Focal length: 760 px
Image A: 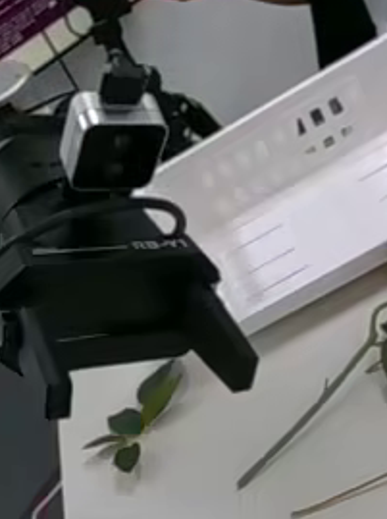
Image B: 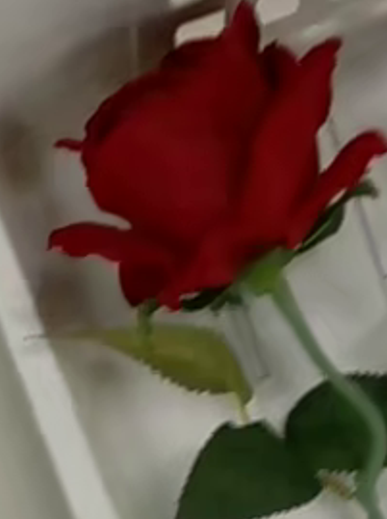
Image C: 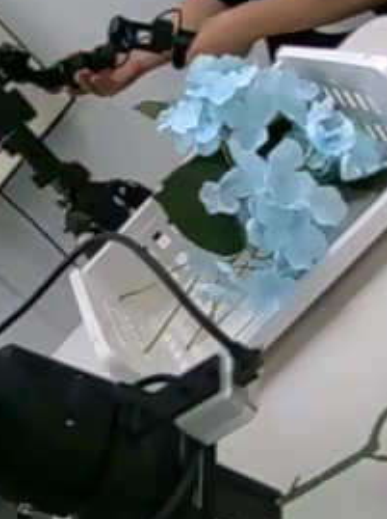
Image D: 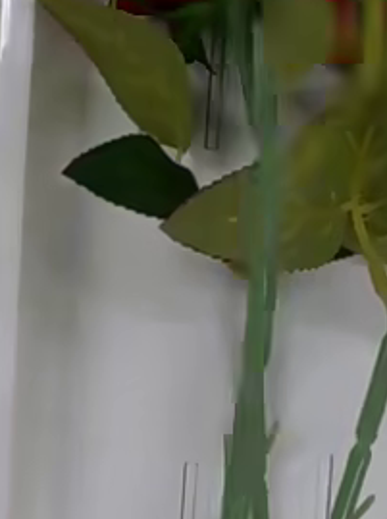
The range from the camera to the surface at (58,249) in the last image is 27.3 centimeters.
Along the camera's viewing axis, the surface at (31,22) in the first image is 211.4 centimeters out.
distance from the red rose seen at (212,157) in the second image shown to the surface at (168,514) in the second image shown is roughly 13.4 centimeters
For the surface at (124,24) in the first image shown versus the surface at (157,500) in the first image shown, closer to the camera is the surface at (157,500) in the first image shown.
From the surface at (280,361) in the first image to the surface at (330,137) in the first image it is 34.3 centimeters.
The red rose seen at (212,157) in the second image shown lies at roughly 18.5 centimeters from the camera.
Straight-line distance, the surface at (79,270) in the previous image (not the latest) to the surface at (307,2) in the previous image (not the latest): 62.1 centimeters.
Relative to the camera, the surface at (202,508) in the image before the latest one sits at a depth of 42.3 centimeters.
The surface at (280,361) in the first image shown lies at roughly 71.9 centimeters from the camera.
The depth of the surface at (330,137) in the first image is 94.4 centimeters.
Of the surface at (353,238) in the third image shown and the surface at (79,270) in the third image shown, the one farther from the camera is the surface at (79,270) in the third image shown.
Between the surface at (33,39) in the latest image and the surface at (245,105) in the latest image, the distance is 7.4 centimeters.
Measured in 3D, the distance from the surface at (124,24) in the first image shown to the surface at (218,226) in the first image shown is 165.3 centimeters.
